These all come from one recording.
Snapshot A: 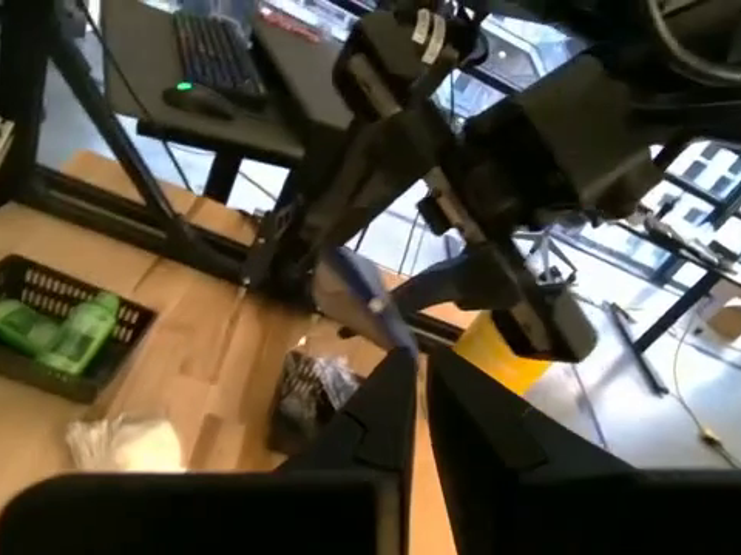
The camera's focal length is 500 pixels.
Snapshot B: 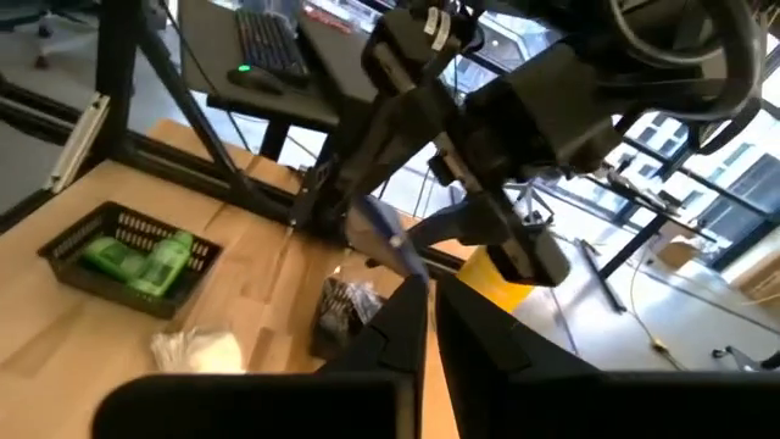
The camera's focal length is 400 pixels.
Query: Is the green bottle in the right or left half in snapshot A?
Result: left
